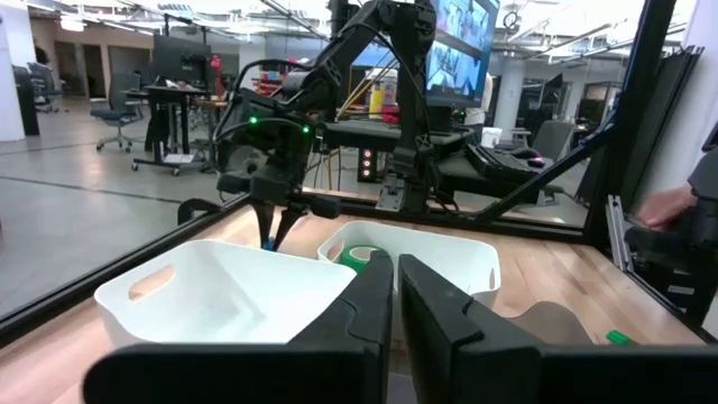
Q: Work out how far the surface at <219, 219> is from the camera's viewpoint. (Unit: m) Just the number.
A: 0.65
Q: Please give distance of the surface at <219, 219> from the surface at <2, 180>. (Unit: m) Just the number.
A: 3.57
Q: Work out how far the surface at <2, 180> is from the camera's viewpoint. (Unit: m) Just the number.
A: 2.96
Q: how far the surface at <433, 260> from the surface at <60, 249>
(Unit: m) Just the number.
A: 2.34
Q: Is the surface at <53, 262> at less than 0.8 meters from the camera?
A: no
